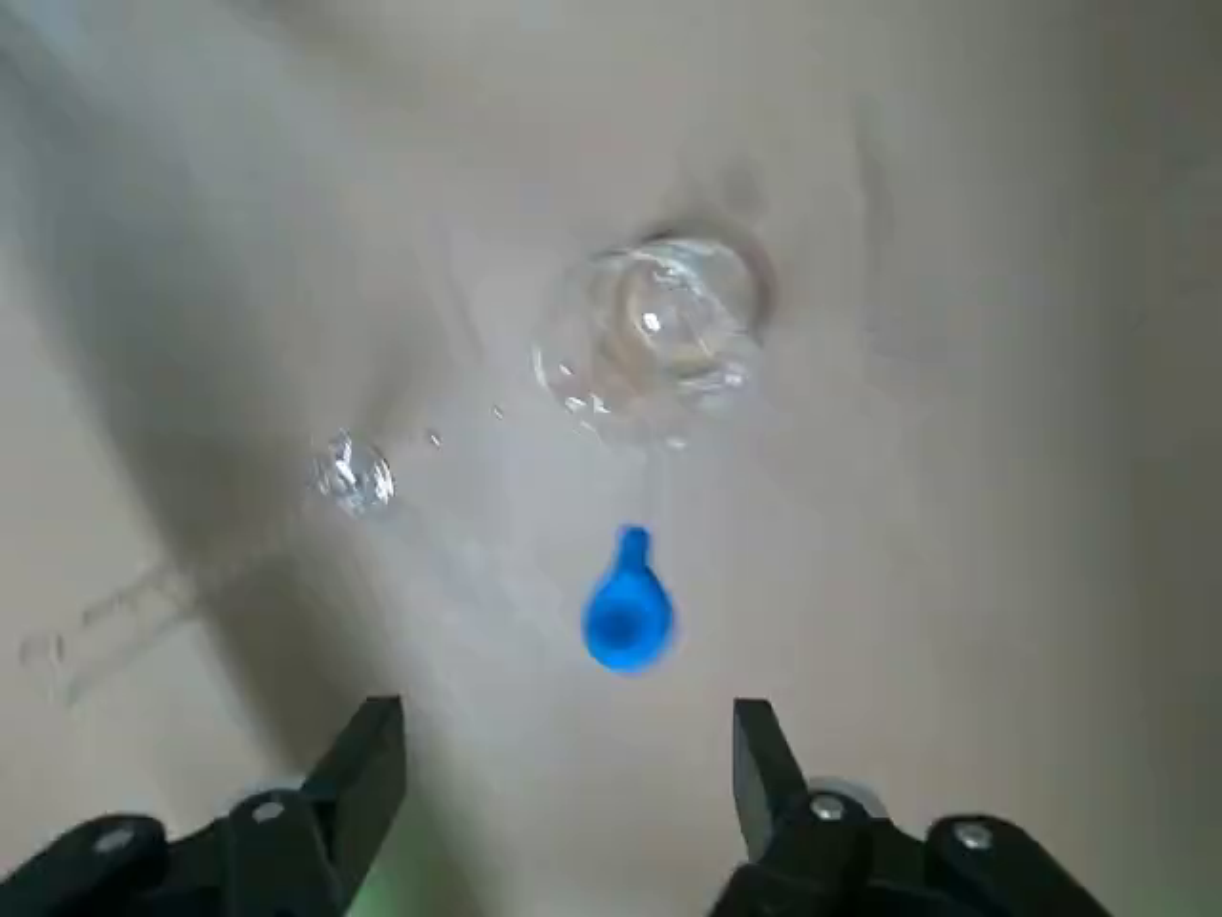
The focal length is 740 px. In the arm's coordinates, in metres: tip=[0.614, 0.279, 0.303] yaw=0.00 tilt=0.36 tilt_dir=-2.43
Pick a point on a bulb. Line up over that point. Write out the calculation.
Bulb: pixel (629, 612)
Going straight down, the gripper lands at: (740, 386)
Gap right in the image ≈ -0.010 m
Gap up in the image ≈ -0.025 m
Image right, in the arm's axes = (cos(yaw), sin(yaw)) = (cos(0.00), sin(0.00)) = (1.000, 0.000)
Image up, in the arm's axes = (-sin(yaw), cos(yaw)) = (0.000, 1.000)
Move = gap right × image right + gap up × image up = -0.010 × (1.000, 0.000) + (-0.025) × (0.000, 1.000) = (-0.010, -0.025) m
Goal = tip + move = (0.614, 0.279) + (-0.010, -0.025) = (0.604, 0.254) m
Length of the move = √((-0.010)² + (-0.025)²) = 0.027 m
Lined up already (within 0.02 m)? 0.027 ≥ 0.02, so no
